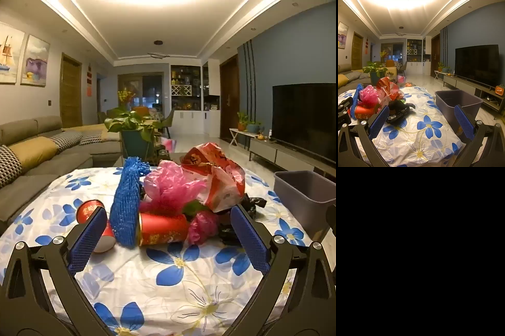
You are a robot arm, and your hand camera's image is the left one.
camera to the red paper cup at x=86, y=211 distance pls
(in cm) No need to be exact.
26
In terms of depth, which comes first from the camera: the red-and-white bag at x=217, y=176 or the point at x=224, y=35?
red-and-white bag at x=217, y=176
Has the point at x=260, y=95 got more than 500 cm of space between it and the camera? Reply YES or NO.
NO
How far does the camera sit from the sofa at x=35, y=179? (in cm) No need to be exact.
84
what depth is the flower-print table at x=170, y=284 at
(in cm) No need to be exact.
19
